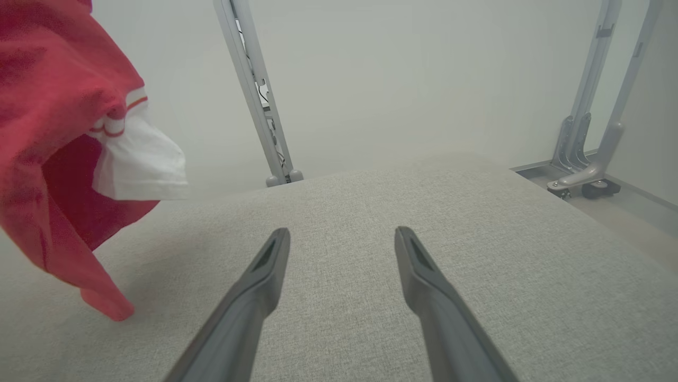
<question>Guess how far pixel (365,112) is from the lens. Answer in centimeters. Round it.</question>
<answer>75 cm.</answer>
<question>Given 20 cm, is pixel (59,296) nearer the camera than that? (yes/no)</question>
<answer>No</answer>
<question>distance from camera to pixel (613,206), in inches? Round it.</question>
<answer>I'd say 33 in.</answer>
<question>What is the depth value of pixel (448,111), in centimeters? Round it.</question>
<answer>79 cm, roughly.</answer>
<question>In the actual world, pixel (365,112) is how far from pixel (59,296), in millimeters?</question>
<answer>roughly 706 mm</answer>
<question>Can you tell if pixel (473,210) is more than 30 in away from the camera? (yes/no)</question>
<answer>No</answer>
